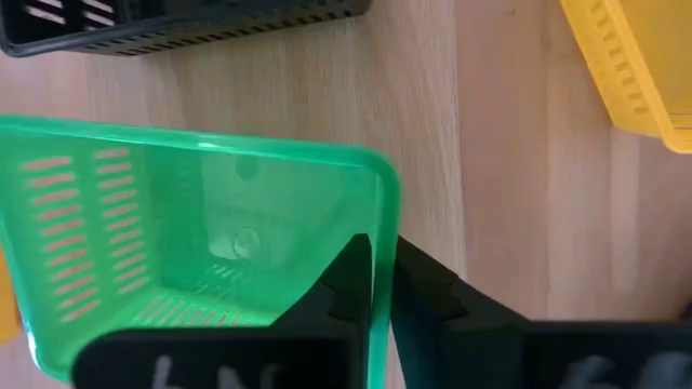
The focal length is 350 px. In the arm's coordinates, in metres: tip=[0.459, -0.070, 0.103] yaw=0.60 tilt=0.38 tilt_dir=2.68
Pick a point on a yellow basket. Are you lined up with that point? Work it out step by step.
Yellow basket: at (623, 41)
Where the gripper would land: (397, 217)
Error right in the image ~ 0.098 m
Error up in the image ~ 0.082 m
Image right, in the arm's axes = (cos(yaw), sin(yaw)) = (cos(0.60), sin(0.60)) = (0.825, 0.565)
Image up, in the arm's axes = (-sin(yaw), cos(yaw)) = (-0.565, 0.825)
Move = error right * image right + error up * image up = 0.098 * (0.825, 0.565) + 0.082 * (-0.565, 0.825) = (0.035, 0.123) m
New position = tip + move = (0.459, -0.070) + (0.035, 0.123) = (0.494, 0.053) m
Length of the move = sqrt(0.035**2 + 0.123**2) = 0.128 m
Lined up (within 0.02 m)? 0.128 >= 0.02, so no
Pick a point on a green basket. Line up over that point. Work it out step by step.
Green basket: at (176, 228)
Where the gripper would land: (397, 217)
Error right in the image ~ -0.119 m
Error up in the image ~ -0.004 m
Image right, in the arm's axes = (cos(yaw), sin(yaw)) = (cos(0.60), sin(0.60)) = (0.825, 0.565)
Image up, in the arm's axes = (-sin(yaw), cos(yaw)) = (-0.565, 0.825)
Move = error right * image right + error up * image up = -0.119 * (0.825, 0.565) + (-0.004) * (-0.565, 0.825) = (-0.096, -0.071) m
New position = tip + move = (0.459, -0.070) + (-0.096, -0.071) = (0.363, -0.141) m
Length of the move = sqrt((-0.096)**2 + (-0.071)**2) = 0.119 m
Lined up already (within 0.02 m)? 0.119 >= 0.02, so no
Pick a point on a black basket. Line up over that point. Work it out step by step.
Black basket: at (149, 25)
Where the gripper would land: (397, 217)
Error right in the image ~ -0.109 m
Error up in the image ~ 0.093 m
Image right, in the arm's axes = (cos(yaw), sin(yaw)) = (cos(0.60), sin(0.60)) = (0.825, 0.565)
Image up, in the arm's axes = (-sin(yaw), cos(yaw)) = (-0.565, 0.825)
Move = error right * image right + error up * image up = -0.109 * (0.825, 0.565) + 0.093 * (-0.565, 0.825) = (-0.142, 0.015) m
New position = tip + move = (0.459, -0.070) + (-0.142, 0.015) = (0.317, -0.055) m
Length of the move = sqrt((-0.142)**2 + 0.015**2) = 0.143 m
Lined up already (within 0.02 m)? 0.143 >= 0.02, so no
